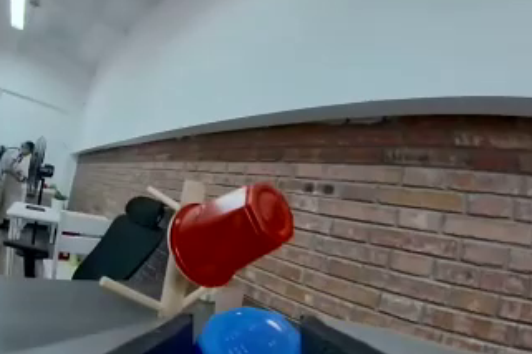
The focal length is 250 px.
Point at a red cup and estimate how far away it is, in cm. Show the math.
Location: (214, 239)
Opposite edges: (178, 263), (278, 193)
Size in pixels = √((278 - 178)² + (263 - 193)²) = 122 px
Physical size ≈ 9.1 cm
Depth = focal length × physical size / size in pixels = 250 × 9.1 / 122 = 18.6 cm
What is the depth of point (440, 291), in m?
0.51
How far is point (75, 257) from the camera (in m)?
1.58
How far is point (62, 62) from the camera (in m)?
3.60
